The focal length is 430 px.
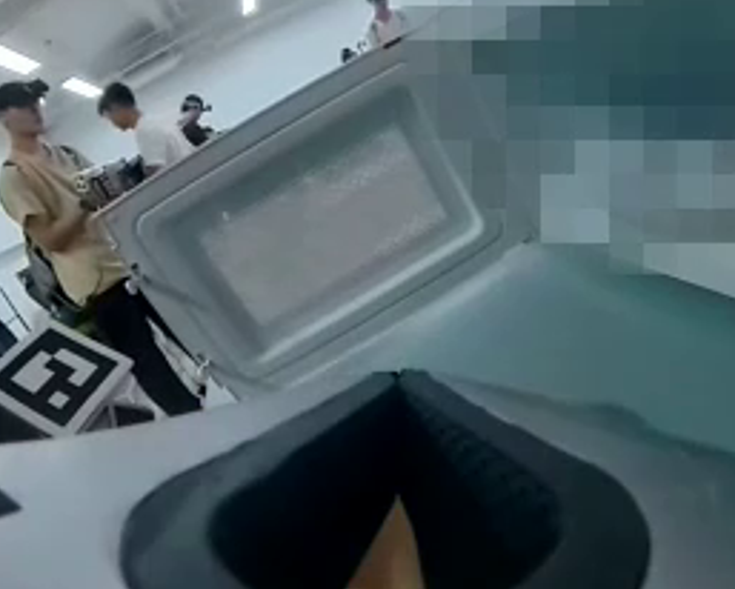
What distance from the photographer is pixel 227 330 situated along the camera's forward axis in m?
0.425

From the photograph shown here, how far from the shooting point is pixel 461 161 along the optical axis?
1.230 feet

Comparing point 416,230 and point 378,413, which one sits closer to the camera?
point 378,413

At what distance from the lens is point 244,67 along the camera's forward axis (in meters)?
4.877

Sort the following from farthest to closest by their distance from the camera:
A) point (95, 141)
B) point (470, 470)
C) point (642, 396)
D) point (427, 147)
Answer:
point (95, 141) → point (427, 147) → point (642, 396) → point (470, 470)

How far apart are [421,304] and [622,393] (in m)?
0.211

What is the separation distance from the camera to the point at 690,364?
0.785 feet

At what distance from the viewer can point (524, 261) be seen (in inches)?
16.44

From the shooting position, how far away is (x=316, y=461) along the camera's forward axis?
0.090 meters

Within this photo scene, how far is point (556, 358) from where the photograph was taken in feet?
1.033

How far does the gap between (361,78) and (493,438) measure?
0.327 metres

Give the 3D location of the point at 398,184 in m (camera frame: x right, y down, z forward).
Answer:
(0.029, -0.100, 0.390)

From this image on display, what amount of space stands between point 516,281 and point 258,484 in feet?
1.211

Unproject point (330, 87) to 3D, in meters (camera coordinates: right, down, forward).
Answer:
(-0.034, -0.172, 0.334)

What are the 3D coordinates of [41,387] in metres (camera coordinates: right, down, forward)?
(-0.167, 0.057, 0.205)

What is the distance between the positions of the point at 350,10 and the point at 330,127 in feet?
18.946

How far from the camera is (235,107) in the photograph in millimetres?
4967

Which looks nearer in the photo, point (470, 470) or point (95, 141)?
point (470, 470)

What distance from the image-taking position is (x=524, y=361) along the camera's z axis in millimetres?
331

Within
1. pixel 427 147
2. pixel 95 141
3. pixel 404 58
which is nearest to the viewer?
pixel 404 58

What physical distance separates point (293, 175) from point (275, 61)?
545.6 cm

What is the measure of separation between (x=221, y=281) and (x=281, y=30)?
565.8cm

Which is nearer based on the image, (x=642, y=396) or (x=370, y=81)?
(x=642, y=396)
